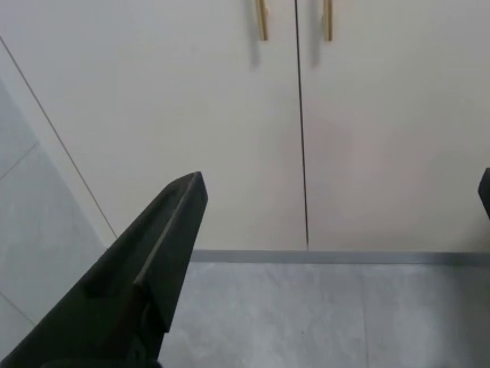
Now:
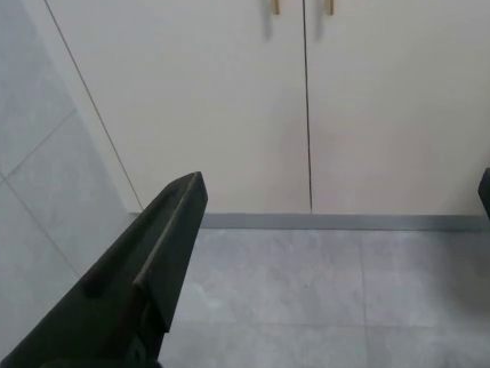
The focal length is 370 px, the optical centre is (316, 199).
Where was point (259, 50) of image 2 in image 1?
[246, 79]
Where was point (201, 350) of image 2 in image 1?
out of view
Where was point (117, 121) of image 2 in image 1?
[85, 156]
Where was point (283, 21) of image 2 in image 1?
[272, 45]
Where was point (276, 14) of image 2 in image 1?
[264, 39]
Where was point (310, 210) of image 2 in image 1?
[306, 247]
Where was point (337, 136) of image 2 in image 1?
[336, 171]
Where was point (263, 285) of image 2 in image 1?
[254, 330]
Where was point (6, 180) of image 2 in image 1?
out of view
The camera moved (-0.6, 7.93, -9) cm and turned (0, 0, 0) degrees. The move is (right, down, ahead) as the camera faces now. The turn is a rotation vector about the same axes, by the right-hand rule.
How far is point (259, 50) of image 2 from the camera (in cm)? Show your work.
In image 1: (246, 79)
Lens distortion: small
Corrected for the turn = (246, 79) rotated by (0, 0, 0) degrees = (246, 79)
Disparity in y = 79 − 50 = 29 px
Pixels from centre = 79 − 199 = -120 px
Depth = (focal length × move down − pixels from centre × move ahead) ÷ disparity = (370 × 7.93 − (-120) × (-9)) ÷ 29 = (2934.1 − 1080) ÷ 29 = 1854.1 ÷ 29 = 63.9 cm
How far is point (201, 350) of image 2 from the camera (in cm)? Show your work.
In image 1: out of view, so can't triangulate
Depth ≈ 77.9 cm
